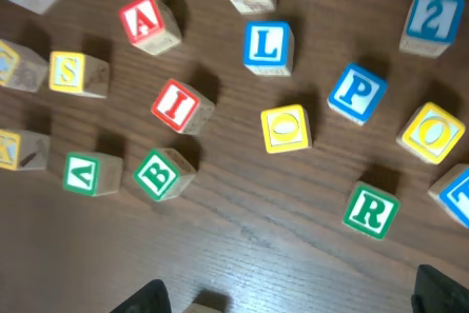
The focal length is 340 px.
Quick check: width of the green-lettered cube @ (372,209) in cm? Format: JSON
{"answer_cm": 3.3}

How far is the green-lettered cube @ (372,209) away from the light-wood cube @ (12,64) in cm? Format: JSON
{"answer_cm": 30.5}

The green-lettered cube @ (372,209) vs the light-wood cube @ (12,64), which is nearer the lens? Format: JSON
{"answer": "green-lettered cube"}

